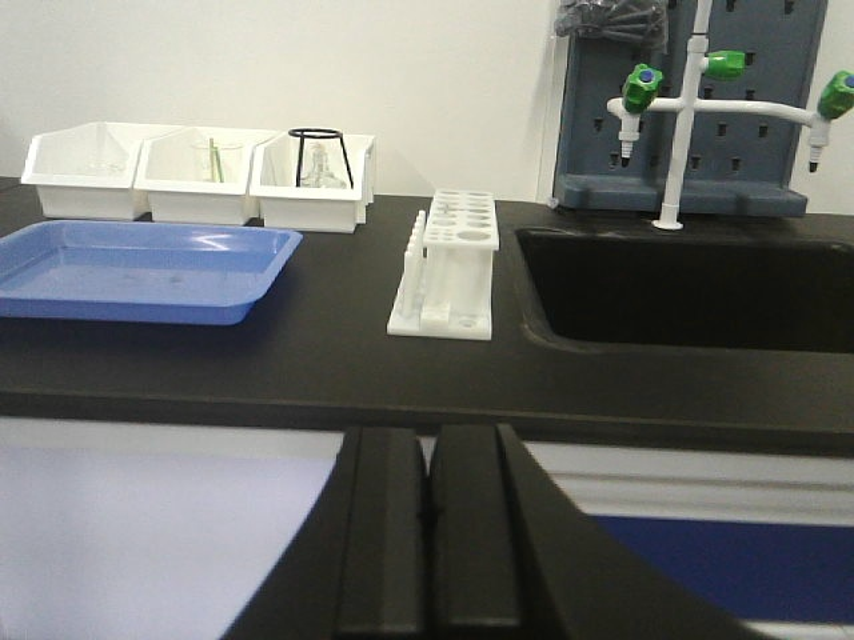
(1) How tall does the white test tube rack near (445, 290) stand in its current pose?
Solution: Approx. 9.7 centimeters.
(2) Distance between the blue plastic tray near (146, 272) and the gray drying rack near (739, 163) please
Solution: Approx. 96.0 centimeters.
